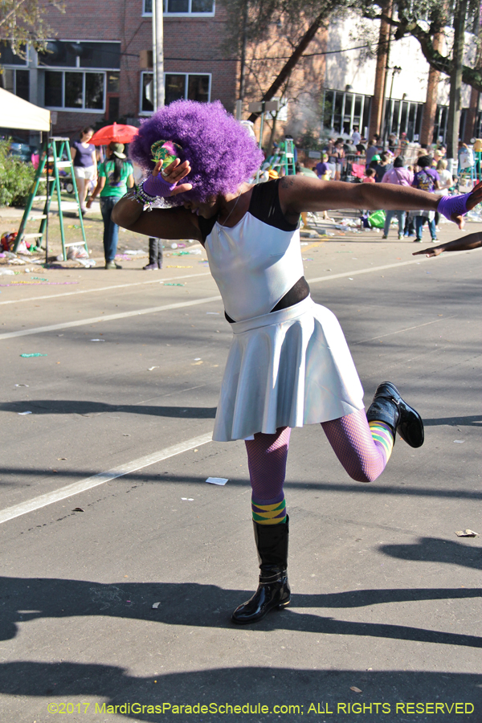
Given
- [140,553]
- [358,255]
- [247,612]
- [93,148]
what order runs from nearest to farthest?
[247,612] < [140,553] < [358,255] < [93,148]

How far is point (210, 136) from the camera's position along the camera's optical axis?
284 centimetres

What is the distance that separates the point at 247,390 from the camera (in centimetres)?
294

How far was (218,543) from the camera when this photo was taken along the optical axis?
367 cm

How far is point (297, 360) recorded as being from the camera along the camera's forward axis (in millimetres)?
2898

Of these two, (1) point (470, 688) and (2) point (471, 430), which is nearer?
(1) point (470, 688)

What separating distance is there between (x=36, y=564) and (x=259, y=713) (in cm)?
140

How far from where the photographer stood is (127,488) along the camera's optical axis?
4.32 meters

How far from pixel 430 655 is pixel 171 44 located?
3223 centimetres

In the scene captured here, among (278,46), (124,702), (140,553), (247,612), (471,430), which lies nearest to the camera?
(124,702)

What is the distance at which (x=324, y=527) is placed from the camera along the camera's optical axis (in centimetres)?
386

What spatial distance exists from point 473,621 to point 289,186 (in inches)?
74.9

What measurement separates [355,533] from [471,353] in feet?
14.1

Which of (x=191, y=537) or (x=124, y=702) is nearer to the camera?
(x=124, y=702)

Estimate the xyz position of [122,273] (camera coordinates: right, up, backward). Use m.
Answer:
(-1.97, 1.46, -12.34)

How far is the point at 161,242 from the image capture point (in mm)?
13469

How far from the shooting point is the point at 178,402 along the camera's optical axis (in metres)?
5.91

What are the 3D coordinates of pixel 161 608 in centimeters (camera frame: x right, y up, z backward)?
(-33, -103, -311)

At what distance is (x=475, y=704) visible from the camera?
256cm

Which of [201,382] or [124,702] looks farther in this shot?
[201,382]

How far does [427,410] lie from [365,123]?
37.1 metres

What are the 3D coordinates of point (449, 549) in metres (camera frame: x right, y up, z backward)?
(1.02, -0.92, -3.64)

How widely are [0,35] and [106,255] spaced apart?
1685 cm
